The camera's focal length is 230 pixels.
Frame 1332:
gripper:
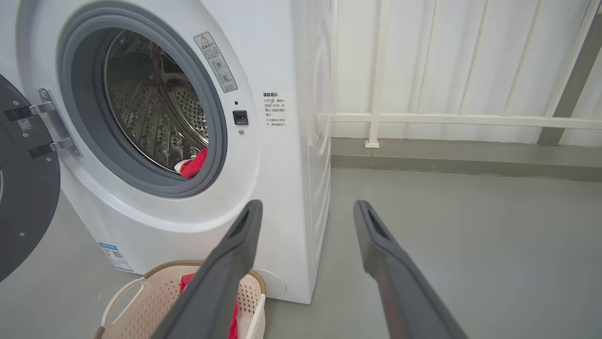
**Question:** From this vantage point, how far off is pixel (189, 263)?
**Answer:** About 55 cm from the camera.

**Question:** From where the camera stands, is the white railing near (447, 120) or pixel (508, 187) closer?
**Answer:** Pixel (508, 187), I think.

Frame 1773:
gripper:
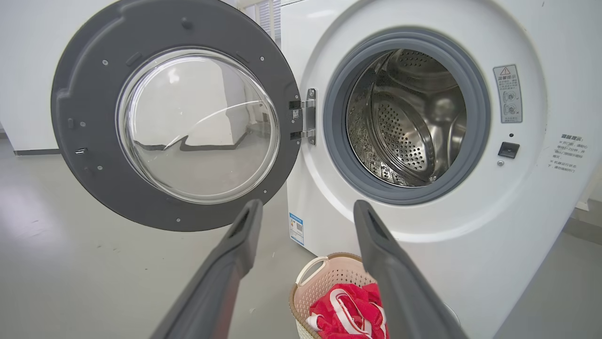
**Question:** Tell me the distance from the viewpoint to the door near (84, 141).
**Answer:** The door near (84, 141) sits about 38 cm away.

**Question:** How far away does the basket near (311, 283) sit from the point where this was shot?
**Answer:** I'd say 57 cm.

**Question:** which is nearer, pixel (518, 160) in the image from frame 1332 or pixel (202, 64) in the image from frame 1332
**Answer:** Pixel (202, 64) in the image from frame 1332, by the look of it.

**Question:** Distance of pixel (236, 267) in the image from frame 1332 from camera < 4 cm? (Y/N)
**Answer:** N.

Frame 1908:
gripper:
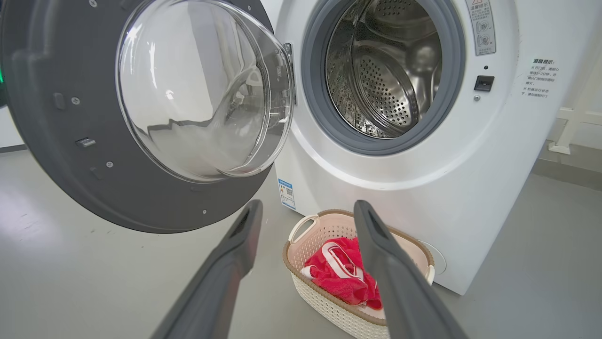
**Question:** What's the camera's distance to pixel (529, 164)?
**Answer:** The camera is 34 cm from pixel (529, 164).

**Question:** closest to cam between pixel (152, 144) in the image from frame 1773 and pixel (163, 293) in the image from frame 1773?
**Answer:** Pixel (152, 144) in the image from frame 1773, it seems.

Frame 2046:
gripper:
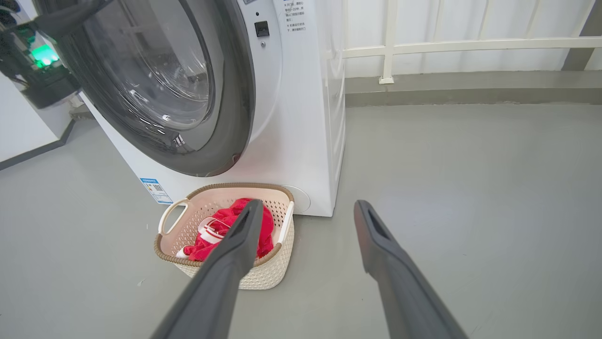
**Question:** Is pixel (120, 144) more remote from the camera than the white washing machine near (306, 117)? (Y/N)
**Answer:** Y.

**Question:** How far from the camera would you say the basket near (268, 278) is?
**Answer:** The camera is 49 cm from the basket near (268, 278).

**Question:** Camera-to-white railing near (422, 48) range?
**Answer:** About 112 cm from the camera.

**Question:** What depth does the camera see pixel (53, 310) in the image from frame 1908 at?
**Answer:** Roughly 61 cm from the viewpoint.

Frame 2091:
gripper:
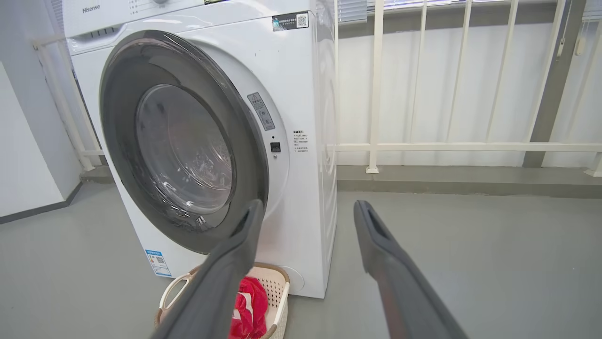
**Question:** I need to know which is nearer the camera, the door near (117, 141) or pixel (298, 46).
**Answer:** Pixel (298, 46) is the nearer one.

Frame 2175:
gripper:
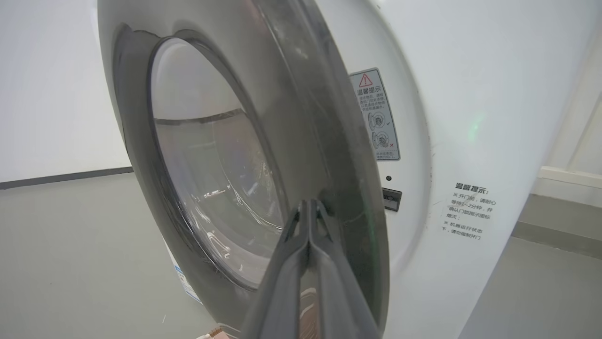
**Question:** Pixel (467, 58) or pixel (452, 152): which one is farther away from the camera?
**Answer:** Looks like pixel (452, 152).

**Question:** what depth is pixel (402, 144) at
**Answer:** Depth: 23 cm.

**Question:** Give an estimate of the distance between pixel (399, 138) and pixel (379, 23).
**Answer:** About 10 cm, straight-line.

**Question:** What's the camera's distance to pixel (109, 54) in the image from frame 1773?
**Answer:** About 36 cm.

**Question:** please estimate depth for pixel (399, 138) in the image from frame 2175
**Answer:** That's 23 cm.

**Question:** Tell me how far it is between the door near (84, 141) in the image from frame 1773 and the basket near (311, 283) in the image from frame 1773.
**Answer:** 54 cm

